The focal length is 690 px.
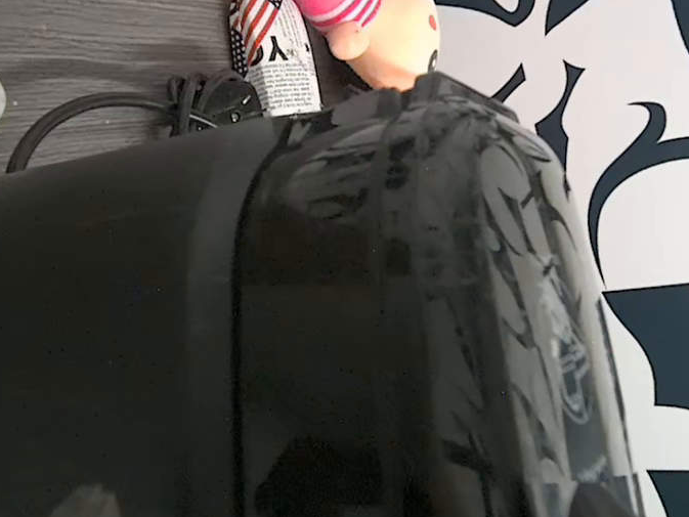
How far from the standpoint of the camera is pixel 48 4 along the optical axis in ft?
1.050

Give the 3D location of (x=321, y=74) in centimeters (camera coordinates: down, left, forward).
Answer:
(-14.4, 1.8, 54.8)

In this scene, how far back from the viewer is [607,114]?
26.35 inches

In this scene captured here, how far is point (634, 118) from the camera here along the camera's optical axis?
0.660m

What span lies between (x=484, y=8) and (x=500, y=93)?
0.280 ft

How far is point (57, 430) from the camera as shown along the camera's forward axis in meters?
0.138

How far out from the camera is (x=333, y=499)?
0.110m

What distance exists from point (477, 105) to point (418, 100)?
0.036 feet

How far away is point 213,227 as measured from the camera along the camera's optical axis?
5.10 inches

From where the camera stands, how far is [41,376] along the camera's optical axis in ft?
0.463

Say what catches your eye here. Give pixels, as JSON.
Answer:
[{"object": "machine", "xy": [67, 344]}]

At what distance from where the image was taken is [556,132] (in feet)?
2.278

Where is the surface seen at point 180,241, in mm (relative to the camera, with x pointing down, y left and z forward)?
(-4, 31, 132)
